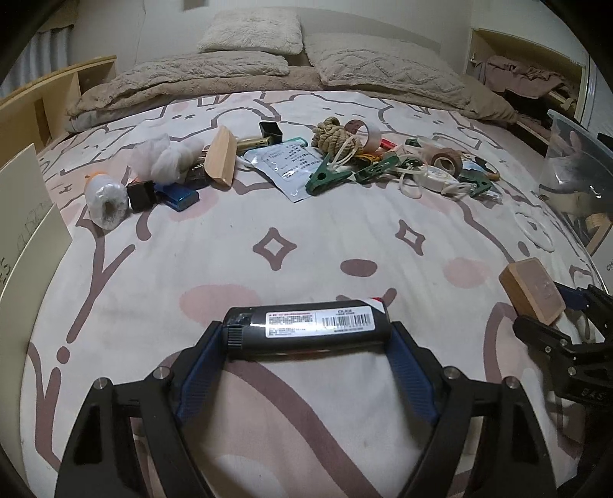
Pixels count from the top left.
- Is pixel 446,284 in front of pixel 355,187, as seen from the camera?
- Yes
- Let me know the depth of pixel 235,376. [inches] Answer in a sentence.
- From the viewpoint of this photo, pixel 235,376 is 3.7 in away.
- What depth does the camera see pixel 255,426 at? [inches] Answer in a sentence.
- The distance between the lens and pixel 255,426 is 3.1 in.
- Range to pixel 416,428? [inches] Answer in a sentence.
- The camera sees pixel 416,428 at a depth of 3.0 in.
